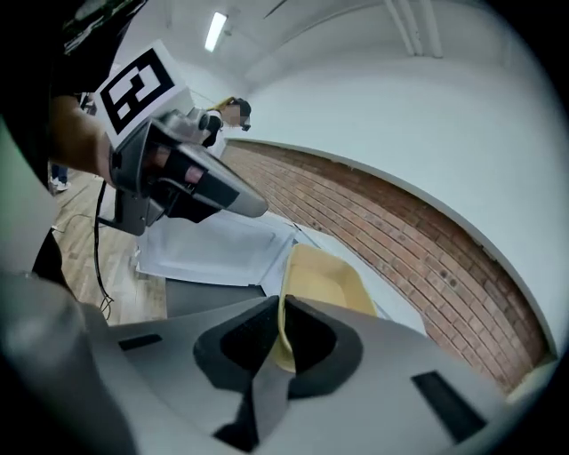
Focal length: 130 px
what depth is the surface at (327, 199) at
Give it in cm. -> 88 cm or so.
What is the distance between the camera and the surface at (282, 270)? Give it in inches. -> The depth is 17 in.
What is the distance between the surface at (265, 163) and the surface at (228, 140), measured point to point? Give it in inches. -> About 91 in.
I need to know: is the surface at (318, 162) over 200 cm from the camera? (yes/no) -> No
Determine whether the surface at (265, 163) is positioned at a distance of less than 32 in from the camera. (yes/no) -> No
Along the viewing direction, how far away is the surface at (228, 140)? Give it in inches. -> It's roughly 114 in from the lens.
